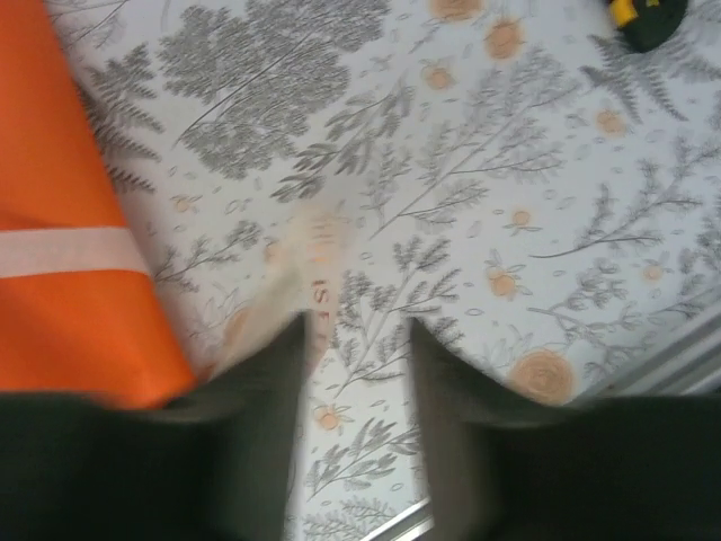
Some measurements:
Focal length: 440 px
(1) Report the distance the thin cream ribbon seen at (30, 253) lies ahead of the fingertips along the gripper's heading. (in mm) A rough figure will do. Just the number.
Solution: 75
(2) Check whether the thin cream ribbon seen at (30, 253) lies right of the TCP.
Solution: No.
